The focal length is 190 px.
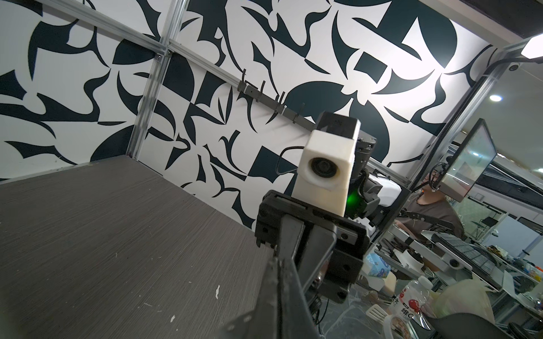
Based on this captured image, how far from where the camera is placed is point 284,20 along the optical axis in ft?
2.146

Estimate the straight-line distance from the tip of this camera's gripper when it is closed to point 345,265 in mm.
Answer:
104

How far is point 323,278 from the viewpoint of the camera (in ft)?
0.555

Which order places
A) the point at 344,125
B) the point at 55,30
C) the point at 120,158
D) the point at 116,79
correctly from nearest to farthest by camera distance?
the point at 344,125, the point at 55,30, the point at 116,79, the point at 120,158

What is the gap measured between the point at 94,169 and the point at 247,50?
63.5 centimetres

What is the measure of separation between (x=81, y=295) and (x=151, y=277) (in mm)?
111

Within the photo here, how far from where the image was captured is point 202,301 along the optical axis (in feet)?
1.452

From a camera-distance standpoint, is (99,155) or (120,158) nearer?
(99,155)

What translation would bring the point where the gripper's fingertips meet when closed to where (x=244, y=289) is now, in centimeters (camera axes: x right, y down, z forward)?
(-9.4, 27.8, 42.7)

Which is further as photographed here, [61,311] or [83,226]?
[83,226]

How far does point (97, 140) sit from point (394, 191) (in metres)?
0.917

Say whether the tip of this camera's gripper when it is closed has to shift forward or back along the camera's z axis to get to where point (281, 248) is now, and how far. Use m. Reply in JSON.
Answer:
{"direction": "forward", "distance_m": 0.046}

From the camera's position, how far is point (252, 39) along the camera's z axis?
678 mm

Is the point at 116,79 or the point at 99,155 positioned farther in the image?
the point at 99,155

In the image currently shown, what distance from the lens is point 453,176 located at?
0.571 metres

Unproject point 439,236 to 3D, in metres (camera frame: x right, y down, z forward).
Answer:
(0.442, 0.193, 0.520)

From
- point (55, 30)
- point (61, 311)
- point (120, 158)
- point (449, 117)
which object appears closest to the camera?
point (61, 311)

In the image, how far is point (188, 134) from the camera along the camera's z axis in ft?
2.555

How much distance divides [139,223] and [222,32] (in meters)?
0.648

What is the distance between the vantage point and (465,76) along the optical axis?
625 millimetres

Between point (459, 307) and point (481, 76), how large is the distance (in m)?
1.130

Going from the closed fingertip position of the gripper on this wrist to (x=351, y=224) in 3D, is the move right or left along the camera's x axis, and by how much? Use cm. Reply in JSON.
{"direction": "right", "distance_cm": 6.5}

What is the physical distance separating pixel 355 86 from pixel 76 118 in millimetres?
884

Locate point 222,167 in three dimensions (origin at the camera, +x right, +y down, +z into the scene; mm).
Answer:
(-235, 20, 791)

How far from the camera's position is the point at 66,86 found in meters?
0.502

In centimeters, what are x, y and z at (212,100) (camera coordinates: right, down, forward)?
(-25.9, -22.6, 74.0)

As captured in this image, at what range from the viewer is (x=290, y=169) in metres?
0.757
